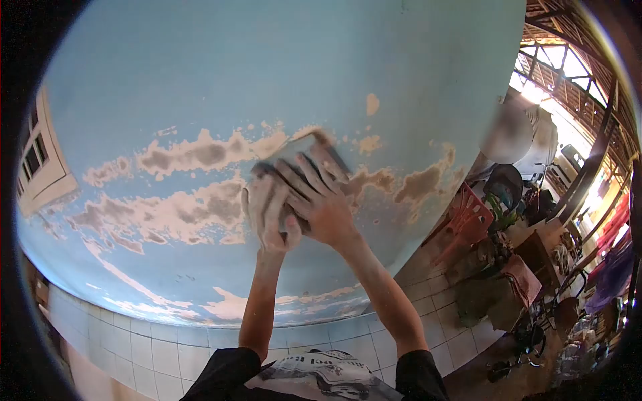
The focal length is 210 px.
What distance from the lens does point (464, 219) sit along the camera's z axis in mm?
1401

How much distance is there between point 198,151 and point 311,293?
658 millimetres

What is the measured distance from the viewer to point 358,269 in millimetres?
331

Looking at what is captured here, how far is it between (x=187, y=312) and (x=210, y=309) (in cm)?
21.7

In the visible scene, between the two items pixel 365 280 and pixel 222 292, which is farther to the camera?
pixel 222 292

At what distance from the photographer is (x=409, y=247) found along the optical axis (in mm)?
601

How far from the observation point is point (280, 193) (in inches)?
10.07

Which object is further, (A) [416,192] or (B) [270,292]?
(A) [416,192]

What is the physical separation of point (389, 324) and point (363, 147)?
0.316 m

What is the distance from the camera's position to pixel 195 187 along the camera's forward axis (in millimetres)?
276

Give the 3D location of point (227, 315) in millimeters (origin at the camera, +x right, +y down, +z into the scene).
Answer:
(-526, 552, 825)

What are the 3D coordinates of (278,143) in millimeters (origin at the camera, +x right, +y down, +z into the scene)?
(-71, -82, 259)

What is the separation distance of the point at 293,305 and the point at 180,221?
65.4 centimetres

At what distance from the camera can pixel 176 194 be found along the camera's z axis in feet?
0.895

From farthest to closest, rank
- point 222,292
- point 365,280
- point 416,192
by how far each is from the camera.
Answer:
1. point 222,292
2. point 416,192
3. point 365,280

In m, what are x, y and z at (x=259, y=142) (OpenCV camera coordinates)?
(-0.096, -0.083, 0.250)

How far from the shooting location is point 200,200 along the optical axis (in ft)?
0.982

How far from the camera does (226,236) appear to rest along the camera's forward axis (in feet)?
1.251

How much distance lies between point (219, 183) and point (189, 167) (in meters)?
0.057

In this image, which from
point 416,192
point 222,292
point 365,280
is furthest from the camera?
point 222,292

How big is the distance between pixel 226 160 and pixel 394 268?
0.644 m

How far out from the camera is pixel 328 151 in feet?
0.914
